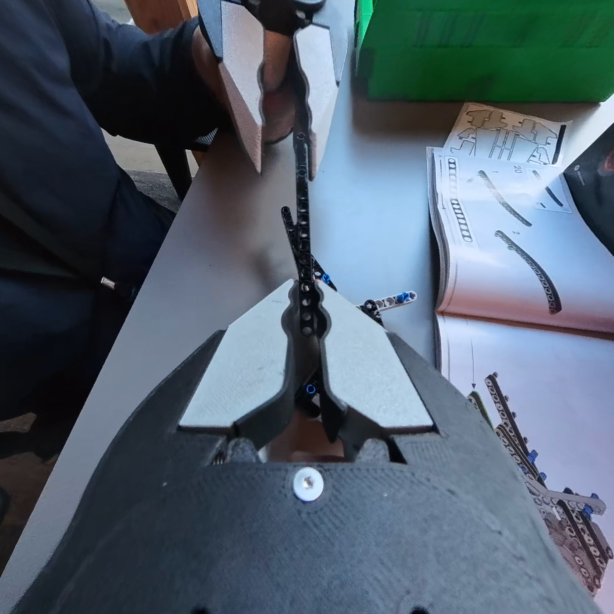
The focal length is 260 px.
<question>How far away from the viewer does pixel 495,506 sit?
[A] 5 centimetres
[B] 9 centimetres</question>
<answer>A</answer>
<question>What's nearer the camera in this picture, pixel 138,154 or pixel 98,101?
[A] pixel 98,101
[B] pixel 138,154</question>
<answer>A</answer>
<question>camera to pixel 381,263 distance pls
[A] 22 centimetres
[B] 10 centimetres</question>
<answer>A</answer>
